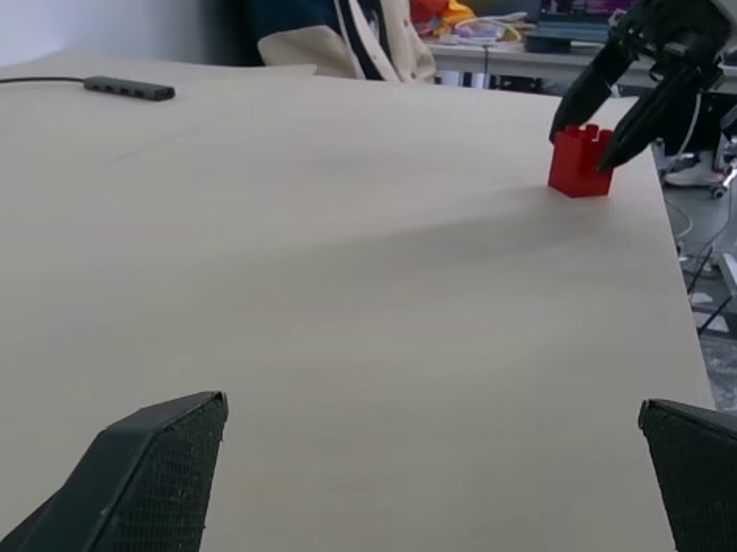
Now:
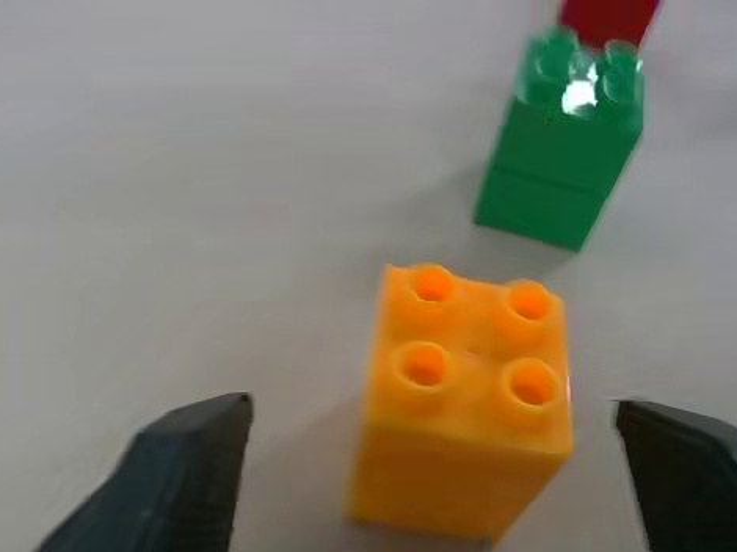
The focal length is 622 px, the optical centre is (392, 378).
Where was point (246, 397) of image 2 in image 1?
on the gripper
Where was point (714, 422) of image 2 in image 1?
on the gripper
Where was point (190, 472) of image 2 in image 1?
on the gripper
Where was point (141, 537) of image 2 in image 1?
on the gripper
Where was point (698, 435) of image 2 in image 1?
on the gripper
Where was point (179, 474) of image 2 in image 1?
on the gripper
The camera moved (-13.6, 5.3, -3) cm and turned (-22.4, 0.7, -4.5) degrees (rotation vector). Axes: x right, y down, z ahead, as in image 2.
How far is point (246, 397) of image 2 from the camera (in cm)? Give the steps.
Same point in image 1: it moves with the camera, so can't triangulate
Depth ~ 10.3 cm
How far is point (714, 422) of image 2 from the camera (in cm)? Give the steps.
Same point in image 1: it moves with the camera, so can't triangulate
Depth ~ 8.5 cm
